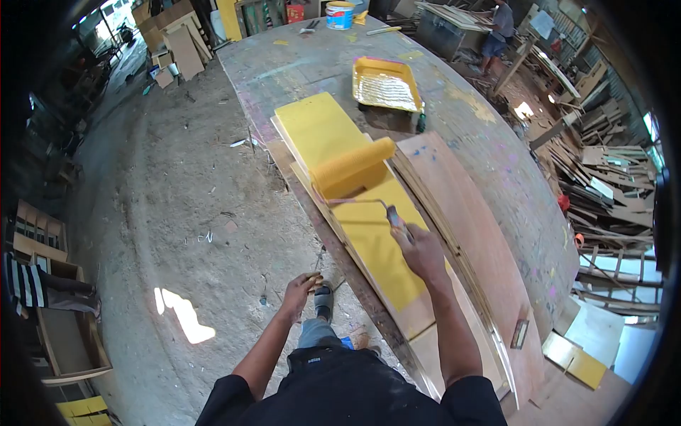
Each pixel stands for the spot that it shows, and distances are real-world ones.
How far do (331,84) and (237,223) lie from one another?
115.8 centimetres

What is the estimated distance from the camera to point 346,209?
1.800 feet

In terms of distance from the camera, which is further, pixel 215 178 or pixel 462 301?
pixel 215 178

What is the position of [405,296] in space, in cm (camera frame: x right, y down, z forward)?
(16.2, 17.7, 48.0)

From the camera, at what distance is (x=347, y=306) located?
1.354 meters

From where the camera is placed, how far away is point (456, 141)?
785mm

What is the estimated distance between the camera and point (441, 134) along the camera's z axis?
79.2 cm

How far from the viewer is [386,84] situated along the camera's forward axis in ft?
2.681

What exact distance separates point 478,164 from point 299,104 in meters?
0.742

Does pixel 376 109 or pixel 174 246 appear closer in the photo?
pixel 376 109

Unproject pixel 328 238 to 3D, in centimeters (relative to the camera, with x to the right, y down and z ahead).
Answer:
(-2.5, 4.7, 63.5)

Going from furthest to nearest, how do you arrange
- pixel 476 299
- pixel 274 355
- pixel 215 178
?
pixel 215 178 > pixel 476 299 > pixel 274 355

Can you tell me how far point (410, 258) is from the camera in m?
0.406

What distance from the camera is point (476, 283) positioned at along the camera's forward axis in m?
0.580

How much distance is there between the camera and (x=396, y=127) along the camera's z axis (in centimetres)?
79.6

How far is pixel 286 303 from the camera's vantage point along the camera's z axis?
493 mm

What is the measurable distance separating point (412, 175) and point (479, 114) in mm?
652

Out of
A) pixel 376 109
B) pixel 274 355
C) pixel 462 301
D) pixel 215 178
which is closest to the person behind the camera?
pixel 274 355

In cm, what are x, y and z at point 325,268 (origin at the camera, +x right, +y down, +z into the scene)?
(-7.9, 30.0, 138.3)

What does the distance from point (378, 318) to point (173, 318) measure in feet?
5.132

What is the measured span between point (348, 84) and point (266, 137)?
0.446 meters

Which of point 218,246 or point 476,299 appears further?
point 218,246

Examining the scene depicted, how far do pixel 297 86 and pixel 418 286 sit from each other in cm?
90.9
